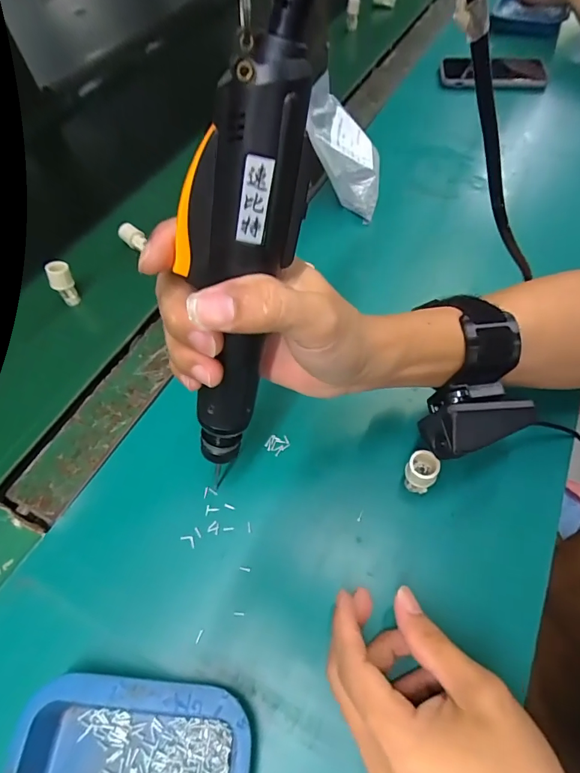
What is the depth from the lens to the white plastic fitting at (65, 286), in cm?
40.2
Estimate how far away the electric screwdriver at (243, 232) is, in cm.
19.8
